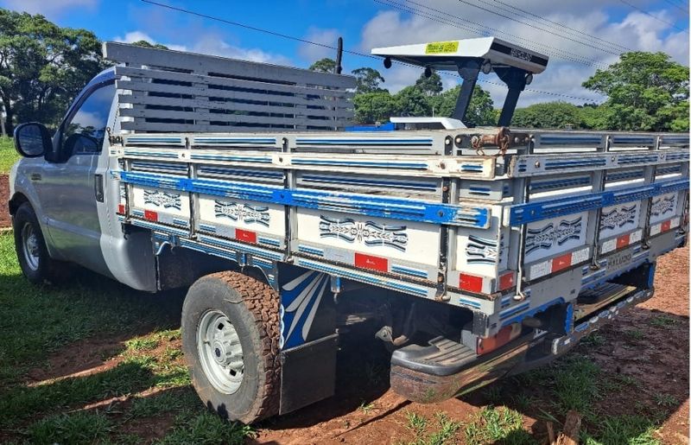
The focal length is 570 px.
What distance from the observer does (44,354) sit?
180 inches

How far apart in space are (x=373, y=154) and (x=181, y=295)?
4.00 m

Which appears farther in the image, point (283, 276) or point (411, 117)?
point (411, 117)

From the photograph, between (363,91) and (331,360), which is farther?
(363,91)

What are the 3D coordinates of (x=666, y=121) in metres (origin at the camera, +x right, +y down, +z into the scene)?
(20.43, -6.44, 36.38)

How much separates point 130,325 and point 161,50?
8.05 ft

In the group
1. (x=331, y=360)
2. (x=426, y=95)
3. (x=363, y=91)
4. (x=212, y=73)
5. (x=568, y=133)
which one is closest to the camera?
(x=568, y=133)

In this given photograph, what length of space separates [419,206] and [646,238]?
6.52 feet

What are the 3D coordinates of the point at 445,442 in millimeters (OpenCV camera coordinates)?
(574, 1267, 3287)

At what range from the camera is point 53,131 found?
5.65 metres

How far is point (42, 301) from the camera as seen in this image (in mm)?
5766

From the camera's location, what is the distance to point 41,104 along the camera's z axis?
38750mm

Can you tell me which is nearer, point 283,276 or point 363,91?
point 283,276

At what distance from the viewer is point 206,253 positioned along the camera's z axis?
374 centimetres

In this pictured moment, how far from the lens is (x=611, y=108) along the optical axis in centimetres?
3834

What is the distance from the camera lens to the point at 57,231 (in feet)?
17.9

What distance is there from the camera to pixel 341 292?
3.10m

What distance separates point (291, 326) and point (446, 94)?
152 feet

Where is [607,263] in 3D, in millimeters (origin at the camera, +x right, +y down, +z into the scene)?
(1461, 226, 3184)

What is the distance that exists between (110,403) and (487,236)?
2800 millimetres

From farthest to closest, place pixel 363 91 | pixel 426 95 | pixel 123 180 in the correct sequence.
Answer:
pixel 363 91, pixel 426 95, pixel 123 180

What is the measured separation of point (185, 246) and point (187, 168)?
1.74ft

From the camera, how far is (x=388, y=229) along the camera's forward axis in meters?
2.61
